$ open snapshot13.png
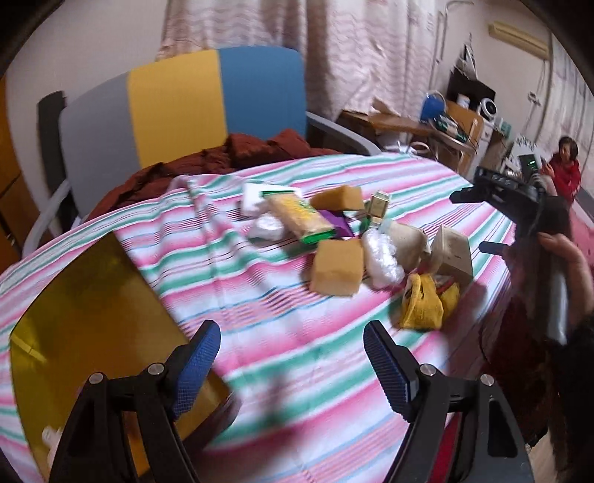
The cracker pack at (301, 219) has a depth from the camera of 0.28 metres.
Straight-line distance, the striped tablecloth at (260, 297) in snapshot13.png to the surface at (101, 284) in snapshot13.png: 0.24 metres.
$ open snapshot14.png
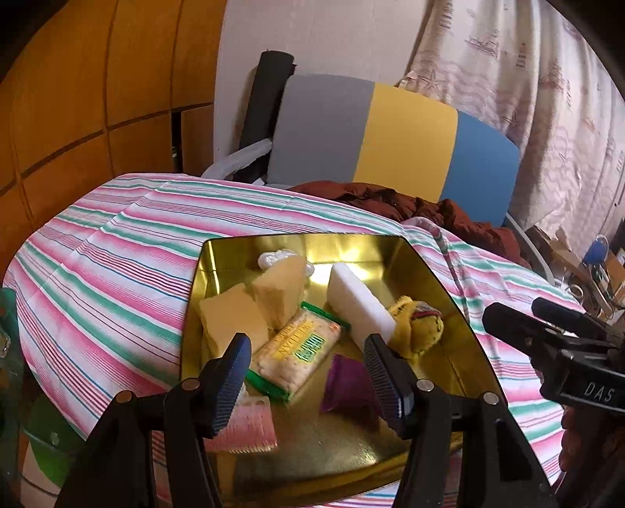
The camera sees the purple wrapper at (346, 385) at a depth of 0.18 metres.
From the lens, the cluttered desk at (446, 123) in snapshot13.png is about 1.19 metres away.
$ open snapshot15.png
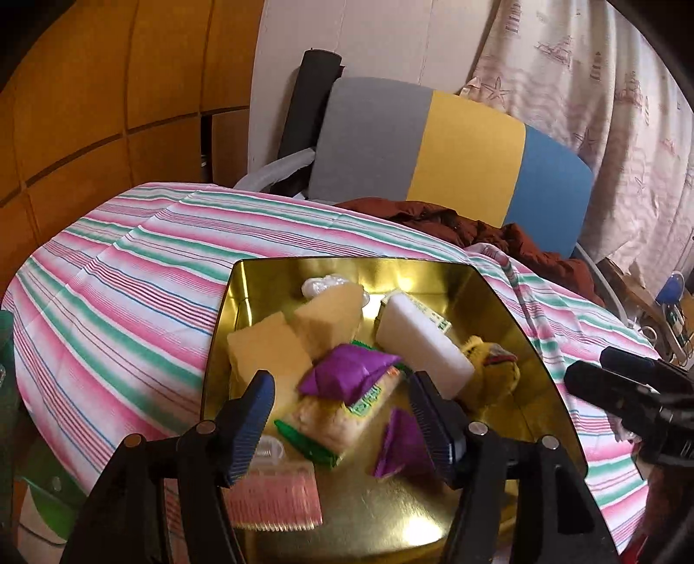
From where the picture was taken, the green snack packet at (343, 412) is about 0.17 metres away.
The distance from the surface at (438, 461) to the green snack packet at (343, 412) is 0.11 metres.
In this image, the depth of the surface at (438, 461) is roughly 0.07 metres.
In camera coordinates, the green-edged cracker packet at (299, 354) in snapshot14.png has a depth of 0.20 metres.
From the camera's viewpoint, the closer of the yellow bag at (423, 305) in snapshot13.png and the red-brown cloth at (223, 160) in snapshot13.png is the yellow bag.
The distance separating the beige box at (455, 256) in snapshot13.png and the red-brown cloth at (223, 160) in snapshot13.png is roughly 0.69 metres.
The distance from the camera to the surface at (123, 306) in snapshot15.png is 0.24 metres.
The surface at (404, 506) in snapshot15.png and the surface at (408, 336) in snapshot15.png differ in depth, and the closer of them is the surface at (404, 506) in snapshot15.png.
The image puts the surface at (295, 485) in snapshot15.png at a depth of 0.13 metres.
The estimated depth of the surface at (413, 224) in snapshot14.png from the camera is 0.52 metres.
